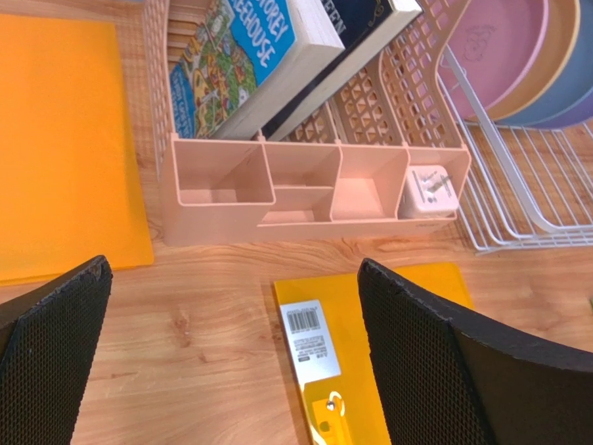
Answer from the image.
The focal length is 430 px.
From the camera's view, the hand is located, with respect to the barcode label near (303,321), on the left.
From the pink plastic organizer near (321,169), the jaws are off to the left as seen in the photo.
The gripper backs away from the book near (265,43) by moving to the left.
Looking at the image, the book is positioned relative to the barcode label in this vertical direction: up.
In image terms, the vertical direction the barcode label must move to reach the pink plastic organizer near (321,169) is up.
